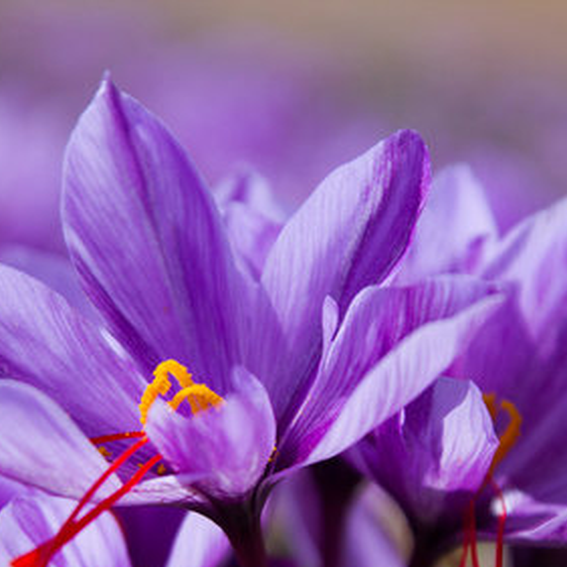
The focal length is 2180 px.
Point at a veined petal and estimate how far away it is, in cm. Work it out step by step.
Position in the image: (154, 243)
Opposite edges: (87, 107), (220, 378)
Apparent span = √((220 − 87)² + (378 − 107)²) = 302 px
True span ≈ 3.2 cm
Distance = focal length × true span / apparent span = 2180 × 3.2 / 302 = 23.1 cm
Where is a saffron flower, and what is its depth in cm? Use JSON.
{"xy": [184, 352], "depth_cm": 23.6}
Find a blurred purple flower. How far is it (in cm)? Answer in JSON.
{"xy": [541, 398], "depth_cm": 25.2}
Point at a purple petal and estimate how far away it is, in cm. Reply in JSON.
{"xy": [17, 436], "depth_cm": 21.4}
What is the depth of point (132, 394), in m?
0.234
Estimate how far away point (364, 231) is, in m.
0.230
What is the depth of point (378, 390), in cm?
21.4
